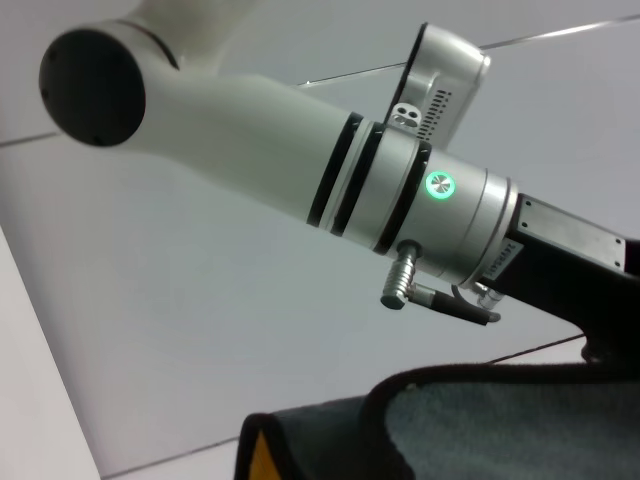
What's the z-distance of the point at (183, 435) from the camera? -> 29.4 inches.
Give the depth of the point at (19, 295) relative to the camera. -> 23.4 inches.
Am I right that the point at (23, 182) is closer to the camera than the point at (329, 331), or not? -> Yep.
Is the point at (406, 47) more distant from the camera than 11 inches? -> Yep.
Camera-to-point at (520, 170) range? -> 27.3 inches.
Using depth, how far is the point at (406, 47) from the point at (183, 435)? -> 20.5 inches.
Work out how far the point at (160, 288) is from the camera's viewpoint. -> 26.3 inches.
